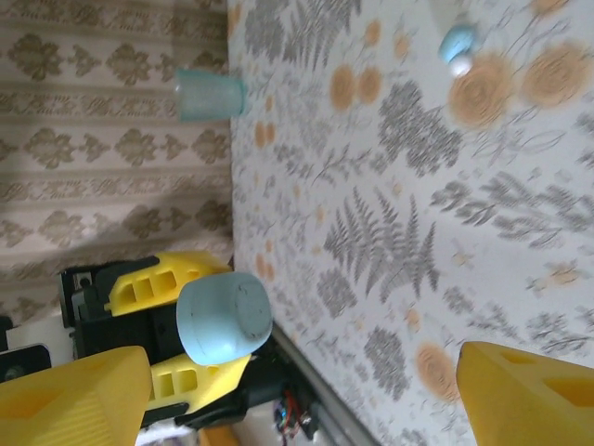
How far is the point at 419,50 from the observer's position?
24.9 cm

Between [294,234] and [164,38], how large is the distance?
1.499ft

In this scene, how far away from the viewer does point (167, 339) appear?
234 millimetres

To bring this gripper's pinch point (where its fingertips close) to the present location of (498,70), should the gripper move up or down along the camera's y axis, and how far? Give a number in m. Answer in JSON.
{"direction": "up", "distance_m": 0.121}

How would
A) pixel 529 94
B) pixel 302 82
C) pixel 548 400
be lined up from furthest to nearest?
pixel 302 82
pixel 529 94
pixel 548 400

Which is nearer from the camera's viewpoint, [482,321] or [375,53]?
[482,321]

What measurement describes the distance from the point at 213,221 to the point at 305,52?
1.507ft

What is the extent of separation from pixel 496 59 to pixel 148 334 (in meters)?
0.263

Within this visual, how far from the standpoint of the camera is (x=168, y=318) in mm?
239

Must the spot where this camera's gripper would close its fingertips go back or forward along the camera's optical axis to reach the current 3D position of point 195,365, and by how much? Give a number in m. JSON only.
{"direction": "forward", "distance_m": 0.086}

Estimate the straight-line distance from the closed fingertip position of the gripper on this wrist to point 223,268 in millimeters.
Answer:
111

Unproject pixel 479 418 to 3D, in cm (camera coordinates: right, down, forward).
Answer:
(4.2, 4.6, 8.4)

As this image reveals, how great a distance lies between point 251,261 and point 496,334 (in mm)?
449

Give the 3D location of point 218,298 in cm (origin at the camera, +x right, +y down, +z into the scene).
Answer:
(-3.5, 3.3, 15.7)

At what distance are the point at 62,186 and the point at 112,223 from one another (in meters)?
0.104

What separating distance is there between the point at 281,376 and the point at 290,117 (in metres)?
0.350

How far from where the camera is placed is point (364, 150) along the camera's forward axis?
1.036 feet

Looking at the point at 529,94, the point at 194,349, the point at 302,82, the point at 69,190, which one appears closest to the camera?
the point at 194,349

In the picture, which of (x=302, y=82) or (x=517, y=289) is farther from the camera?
(x=302, y=82)

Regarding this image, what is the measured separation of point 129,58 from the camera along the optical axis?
24.69 inches

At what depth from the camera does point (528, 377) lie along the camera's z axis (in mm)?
70

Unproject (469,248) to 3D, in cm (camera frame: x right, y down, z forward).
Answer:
(10.8, 1.6, 23.0)

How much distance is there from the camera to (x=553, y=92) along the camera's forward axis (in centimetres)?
17.6

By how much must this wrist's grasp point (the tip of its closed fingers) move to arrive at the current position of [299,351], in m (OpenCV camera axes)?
(-0.002, 0.139, 0.397)

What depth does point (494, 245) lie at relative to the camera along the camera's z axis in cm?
21.4

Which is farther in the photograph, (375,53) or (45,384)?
(375,53)

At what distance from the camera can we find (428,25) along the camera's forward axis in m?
0.240
